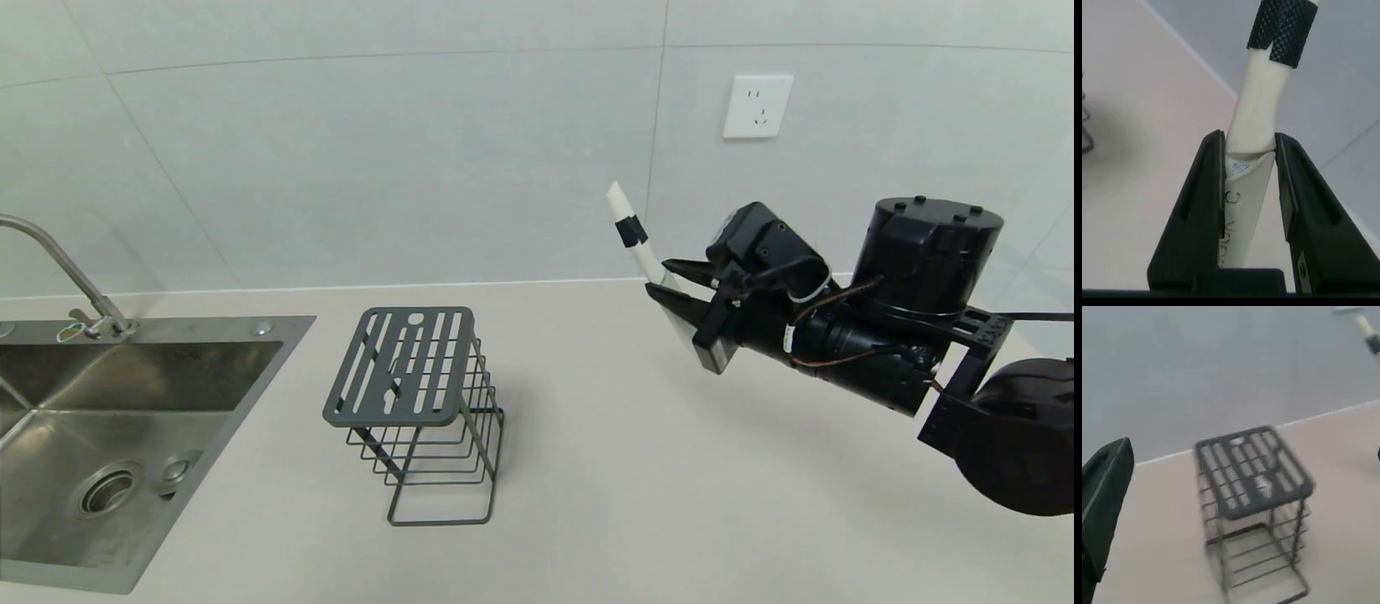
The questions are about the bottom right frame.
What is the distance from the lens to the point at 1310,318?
79.1 cm

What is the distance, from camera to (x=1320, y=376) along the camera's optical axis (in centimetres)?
89.1

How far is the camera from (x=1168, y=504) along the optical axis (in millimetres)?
660

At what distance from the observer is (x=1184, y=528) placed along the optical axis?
0.60 m

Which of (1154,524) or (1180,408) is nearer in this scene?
(1154,524)

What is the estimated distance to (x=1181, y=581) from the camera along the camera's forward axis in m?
0.51

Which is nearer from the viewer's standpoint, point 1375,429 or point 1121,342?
point 1121,342

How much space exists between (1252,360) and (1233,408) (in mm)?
123

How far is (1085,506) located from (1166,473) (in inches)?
26.21

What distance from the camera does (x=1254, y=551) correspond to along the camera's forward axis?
0.55 meters

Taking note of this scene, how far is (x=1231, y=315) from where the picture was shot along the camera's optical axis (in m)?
0.72

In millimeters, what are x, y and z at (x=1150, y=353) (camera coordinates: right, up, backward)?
(-167, 208, -691)

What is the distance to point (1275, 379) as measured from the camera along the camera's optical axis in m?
0.84

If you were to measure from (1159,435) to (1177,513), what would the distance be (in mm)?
233

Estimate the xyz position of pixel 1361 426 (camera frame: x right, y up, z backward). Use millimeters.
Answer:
(345, 76, -887)

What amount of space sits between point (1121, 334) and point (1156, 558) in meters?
0.43

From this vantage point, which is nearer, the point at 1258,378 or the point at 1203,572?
the point at 1203,572

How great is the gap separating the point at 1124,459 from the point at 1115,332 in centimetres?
60.3

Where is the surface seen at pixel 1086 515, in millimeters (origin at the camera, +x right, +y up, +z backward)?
(-39, -16, -89)

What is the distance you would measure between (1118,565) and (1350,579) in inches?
14.53

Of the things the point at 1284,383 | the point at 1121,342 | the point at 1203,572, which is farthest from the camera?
the point at 1284,383

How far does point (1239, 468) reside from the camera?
38.1 cm

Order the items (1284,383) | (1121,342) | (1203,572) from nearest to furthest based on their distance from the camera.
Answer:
(1203,572), (1121,342), (1284,383)
